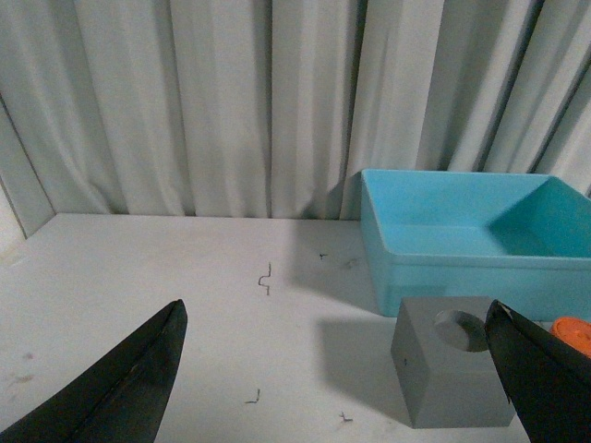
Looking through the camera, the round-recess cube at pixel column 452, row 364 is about 0.300m away.
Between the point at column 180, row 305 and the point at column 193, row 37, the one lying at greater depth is the point at column 193, row 37.
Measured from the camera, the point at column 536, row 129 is 0.559m away.
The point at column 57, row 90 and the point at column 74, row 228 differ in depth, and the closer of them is the point at column 57, row 90.
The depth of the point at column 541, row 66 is 0.508m.
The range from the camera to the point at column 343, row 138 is 0.566m.
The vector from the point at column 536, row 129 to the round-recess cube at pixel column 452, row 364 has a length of 0.440m.
